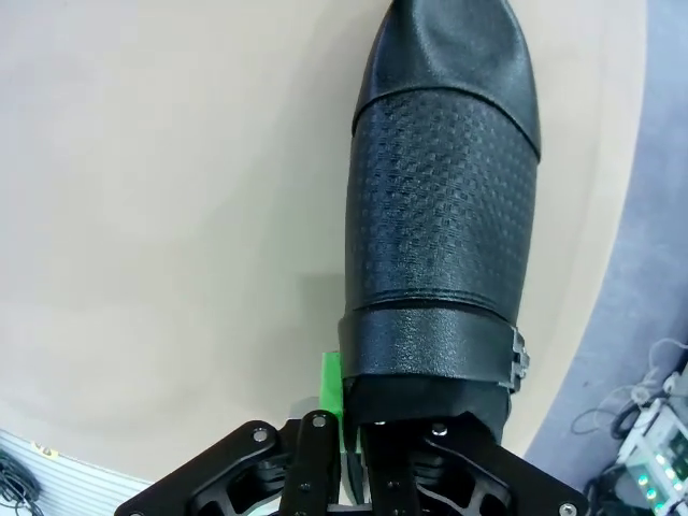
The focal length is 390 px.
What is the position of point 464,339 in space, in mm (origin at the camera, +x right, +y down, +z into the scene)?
(37, 23, 115)

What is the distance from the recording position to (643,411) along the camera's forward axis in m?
1.420

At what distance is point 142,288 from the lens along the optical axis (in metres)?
0.203

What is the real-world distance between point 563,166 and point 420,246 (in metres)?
0.112

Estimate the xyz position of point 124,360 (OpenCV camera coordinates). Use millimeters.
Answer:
(-146, 64, 224)

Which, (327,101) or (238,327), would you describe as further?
(238,327)

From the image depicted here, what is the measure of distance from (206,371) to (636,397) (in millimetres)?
1970

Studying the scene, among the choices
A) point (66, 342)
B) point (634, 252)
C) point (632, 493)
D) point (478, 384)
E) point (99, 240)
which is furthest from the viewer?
point (632, 493)

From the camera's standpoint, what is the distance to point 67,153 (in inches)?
6.73

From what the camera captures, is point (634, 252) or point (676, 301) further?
point (676, 301)

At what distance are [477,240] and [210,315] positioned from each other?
15.1 cm

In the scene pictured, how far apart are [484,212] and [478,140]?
26 mm

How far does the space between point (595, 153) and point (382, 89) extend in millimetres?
128

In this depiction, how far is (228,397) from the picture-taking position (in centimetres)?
23.4

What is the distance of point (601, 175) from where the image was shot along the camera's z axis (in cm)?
17.7

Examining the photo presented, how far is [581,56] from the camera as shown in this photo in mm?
153

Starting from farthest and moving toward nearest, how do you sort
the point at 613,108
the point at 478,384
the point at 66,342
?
the point at 66,342 > the point at 613,108 > the point at 478,384

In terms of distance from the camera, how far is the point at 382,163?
130 millimetres

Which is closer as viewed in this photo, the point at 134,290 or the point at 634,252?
the point at 134,290

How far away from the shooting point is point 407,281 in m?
0.123

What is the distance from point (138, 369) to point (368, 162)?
0.201 m

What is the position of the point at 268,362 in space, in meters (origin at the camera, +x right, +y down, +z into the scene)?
(-0.045, 0.058, 0.222)

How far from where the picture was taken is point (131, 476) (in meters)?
0.279
